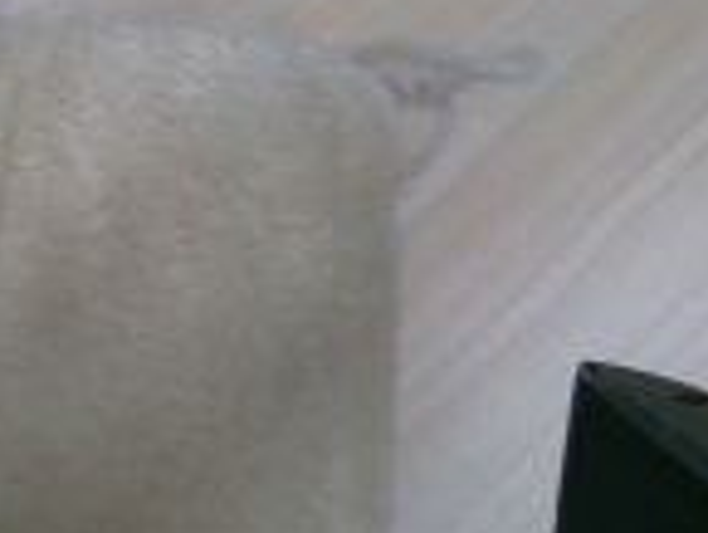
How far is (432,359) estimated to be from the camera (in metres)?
0.19

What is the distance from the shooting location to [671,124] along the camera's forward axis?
0.20 metres

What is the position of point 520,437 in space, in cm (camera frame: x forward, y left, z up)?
(19.3, -2.8, -3.0)

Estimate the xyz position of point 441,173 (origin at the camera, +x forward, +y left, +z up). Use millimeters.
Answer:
(184, -13, 15)

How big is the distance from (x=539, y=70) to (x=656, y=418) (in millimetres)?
108

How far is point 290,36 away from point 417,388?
62 mm

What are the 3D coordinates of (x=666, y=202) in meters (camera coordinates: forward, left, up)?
(0.201, -0.052, 0.010)

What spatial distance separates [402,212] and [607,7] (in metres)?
0.05

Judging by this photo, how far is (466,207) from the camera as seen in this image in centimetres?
18.6

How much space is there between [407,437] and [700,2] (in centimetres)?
8.9

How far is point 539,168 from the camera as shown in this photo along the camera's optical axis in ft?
0.63

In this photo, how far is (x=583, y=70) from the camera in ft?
0.63

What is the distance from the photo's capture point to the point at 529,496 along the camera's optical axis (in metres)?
0.19

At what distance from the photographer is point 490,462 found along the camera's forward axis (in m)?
0.19

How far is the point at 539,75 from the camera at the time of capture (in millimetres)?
190

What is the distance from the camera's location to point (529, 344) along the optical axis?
19.2 centimetres
